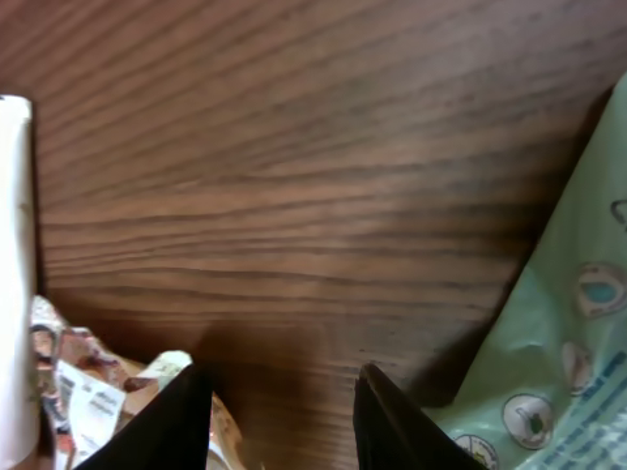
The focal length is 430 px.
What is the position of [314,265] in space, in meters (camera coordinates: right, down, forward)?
(0.000, 0.011, 0.148)

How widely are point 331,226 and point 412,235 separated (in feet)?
0.086

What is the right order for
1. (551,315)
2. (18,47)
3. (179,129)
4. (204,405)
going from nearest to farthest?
(204,405) < (551,315) < (179,129) < (18,47)

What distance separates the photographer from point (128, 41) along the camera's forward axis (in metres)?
0.155

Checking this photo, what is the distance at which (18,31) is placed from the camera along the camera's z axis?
0.175 metres

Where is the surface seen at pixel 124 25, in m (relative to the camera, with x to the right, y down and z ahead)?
(-0.072, -0.080, 0.155)

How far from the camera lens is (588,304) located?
10.9 cm

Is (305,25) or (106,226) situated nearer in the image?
(305,25)

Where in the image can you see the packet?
(600, 287)

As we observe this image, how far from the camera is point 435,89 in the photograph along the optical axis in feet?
0.400

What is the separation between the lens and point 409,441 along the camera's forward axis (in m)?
0.062

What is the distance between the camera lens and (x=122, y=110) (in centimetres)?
16.3

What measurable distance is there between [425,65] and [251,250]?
3.29 inches

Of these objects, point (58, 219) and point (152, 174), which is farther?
point (58, 219)

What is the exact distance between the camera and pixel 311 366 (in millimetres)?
157

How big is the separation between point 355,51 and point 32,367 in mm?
211

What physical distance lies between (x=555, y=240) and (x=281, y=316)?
0.091 meters

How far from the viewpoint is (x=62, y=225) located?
7.51 inches
